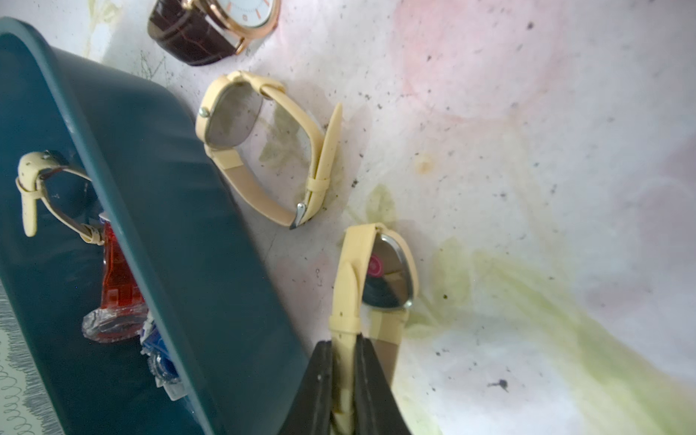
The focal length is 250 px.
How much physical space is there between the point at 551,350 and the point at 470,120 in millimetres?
88

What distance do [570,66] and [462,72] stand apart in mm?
32

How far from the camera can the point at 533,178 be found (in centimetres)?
9.1

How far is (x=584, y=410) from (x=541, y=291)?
1.79 inches

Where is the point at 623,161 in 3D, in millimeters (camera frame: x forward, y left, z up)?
(81, -87, 17)

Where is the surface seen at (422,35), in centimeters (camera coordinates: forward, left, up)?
(9.7, -2.9, 6.6)

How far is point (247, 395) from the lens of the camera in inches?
4.05

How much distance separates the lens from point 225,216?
13.3 centimetres

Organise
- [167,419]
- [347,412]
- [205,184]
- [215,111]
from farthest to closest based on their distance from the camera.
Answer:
[167,419], [205,184], [215,111], [347,412]

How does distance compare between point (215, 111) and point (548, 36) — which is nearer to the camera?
point (548, 36)

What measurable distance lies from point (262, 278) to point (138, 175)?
2.82 inches

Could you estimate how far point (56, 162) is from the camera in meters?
0.15

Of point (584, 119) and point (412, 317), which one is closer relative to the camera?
point (584, 119)

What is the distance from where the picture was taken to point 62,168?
0.15 metres

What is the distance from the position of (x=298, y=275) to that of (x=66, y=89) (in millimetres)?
119

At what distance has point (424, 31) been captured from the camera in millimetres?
97

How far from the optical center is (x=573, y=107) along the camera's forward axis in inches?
3.29

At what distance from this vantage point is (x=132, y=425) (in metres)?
0.17

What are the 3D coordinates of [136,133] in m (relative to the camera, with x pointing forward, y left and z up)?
(0.108, 0.094, 0.035)

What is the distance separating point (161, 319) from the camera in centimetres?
8.4

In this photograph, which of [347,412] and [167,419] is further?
[167,419]

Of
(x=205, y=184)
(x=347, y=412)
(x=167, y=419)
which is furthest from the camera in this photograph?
(x=167, y=419)

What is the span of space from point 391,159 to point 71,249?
0.805ft
